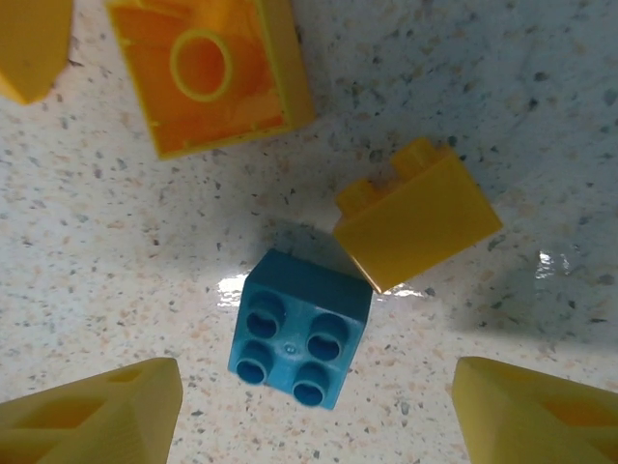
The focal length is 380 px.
Q: In the image, to point at the yellow brick at 417,224, up or down for the end effector?
A: up
Q: Looking at the gripper, is the yellow brick at 417,224 off to its left or its right?
A: right
Q: What is the depth gap between the gripper fingertips and the blue brick at 300,329, along the approach direction only in cm?
A: 0.7 centimeters
Q: Measured only along the gripper's pointing direction, how far away from the fingertips is the yellow brick at 417,224 in cm?
A: 0.7 centimeters
Q: The blue brick at 300,329 sideways from the fingers: how far in cm?
A: left 0.4 centimeters
